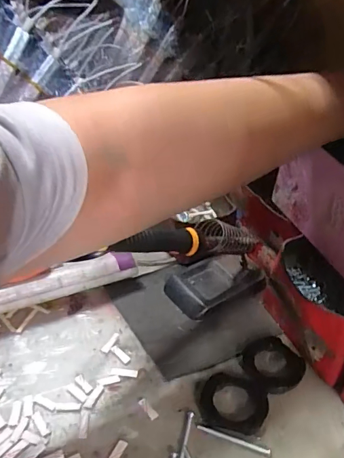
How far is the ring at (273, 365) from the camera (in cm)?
38.9
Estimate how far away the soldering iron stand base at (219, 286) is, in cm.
45.7
